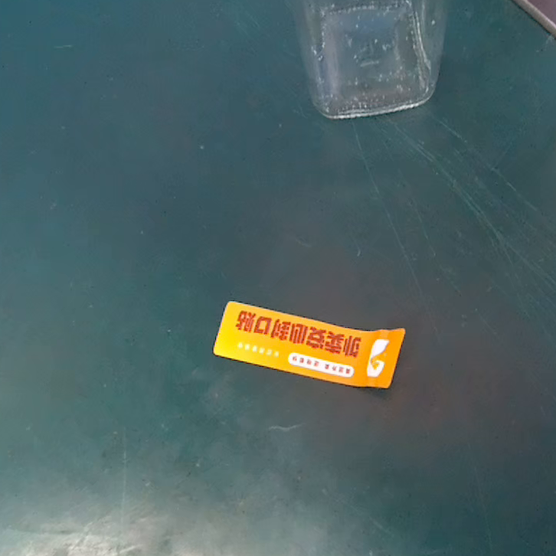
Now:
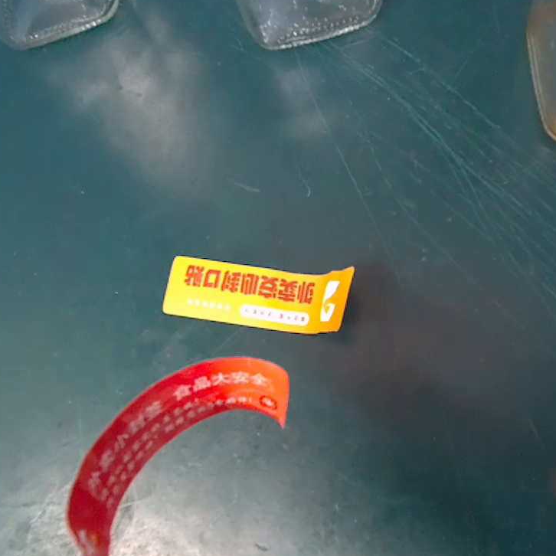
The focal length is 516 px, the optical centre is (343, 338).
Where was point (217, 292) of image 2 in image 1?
[267, 338]
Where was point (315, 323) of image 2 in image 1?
[361, 377]
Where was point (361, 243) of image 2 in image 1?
[405, 304]
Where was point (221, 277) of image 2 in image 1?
[272, 325]
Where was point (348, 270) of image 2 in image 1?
[398, 331]
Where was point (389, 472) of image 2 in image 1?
[422, 524]
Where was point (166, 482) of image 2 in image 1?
[206, 518]
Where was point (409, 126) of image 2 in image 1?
[454, 201]
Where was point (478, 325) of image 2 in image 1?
[511, 390]
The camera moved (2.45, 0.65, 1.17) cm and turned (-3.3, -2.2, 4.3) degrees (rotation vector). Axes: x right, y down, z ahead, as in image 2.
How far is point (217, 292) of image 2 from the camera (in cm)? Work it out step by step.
Same point in image 1: (267, 338)
Lens distortion: small
Without the rotation = (267, 338) rotated by (3.3, 2.2, -4.3) degrees = (286, 313)
Shift in x = 286 - 217 = 69 px
Pixels from centre = 286 - 343 = -57 px
Depth = (focal length * move right - pixels from centre * move ahead) / shift = (516 * 2.45 - (-57) * 1.17) / 69 = (1264.2 - (-66.69)) / 69 = 1330.89 / 69 = 19.3 cm
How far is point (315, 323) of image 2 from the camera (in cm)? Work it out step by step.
Same point in image 1: (361, 377)
Lens distortion: small
Without the rotation = (361, 377) rotated by (3.3, 2.2, -4.3) degrees = (383, 345)
Shift in x = 383 - 315 = 68 px
Pixels from centre = 383 - 343 = 40 px
Depth = (focal length * move right - pixels from centre * move ahead) / shift = (516 * 2.45 - 40 * 1.17) / 68 = (1264.2 - 46.8) / 68 = 1217.4 / 68 = 17.9 cm
